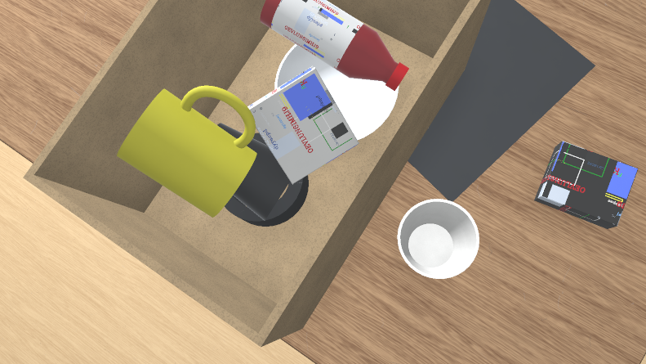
[request] The mug at 191,148 is it farther from camera than the cup at 438,239?
1) Yes
2) No
[reply] 2) No
[request] Which is closer to where the photo was taken from, the bottle at 330,34 or the point at 145,346?
1) the point at 145,346
2) the bottle at 330,34
[reply] 2) the bottle at 330,34
[request] what depth is the point at 128,84 at
1) 84.0 cm
2) 141.7 cm
3) 49.8 cm
4) 239.1 cm
[reply] 3) 49.8 cm
[request] How far is the point at 585,65 from me, looking through this camera?
1) 63.9 cm
2) 32.4 cm
[reply] 1) 63.9 cm
[request] From this vantage point, how far off is the point at 246,89?
1) 97.1 cm
2) 68.0 cm
3) 33.3 cm
4) 47.6 cm
[reply] 2) 68.0 cm
[request] The point at 426,289 or the point at 429,69: which one is nearer the camera?
1) the point at 429,69
2) the point at 426,289
[reply] 1) the point at 429,69
[request] How far are the mug at 191,148 and the bottle at 330,34 from each other?
1) 39.6 cm
2) 21.5 cm
[reply] 2) 21.5 cm
